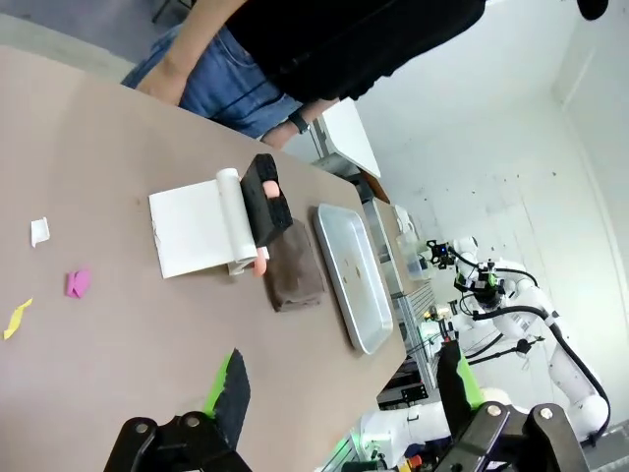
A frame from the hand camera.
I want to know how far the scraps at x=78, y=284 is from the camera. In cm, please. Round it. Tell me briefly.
The distance between the lens and the scraps at x=78, y=284 is 28 cm.

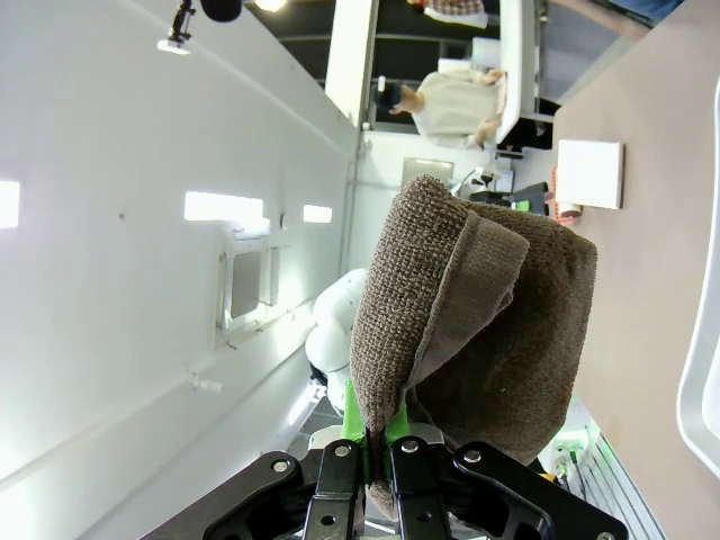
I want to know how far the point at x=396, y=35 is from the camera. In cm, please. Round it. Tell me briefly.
The distance between the lens and the point at x=396, y=35 is 529 cm.

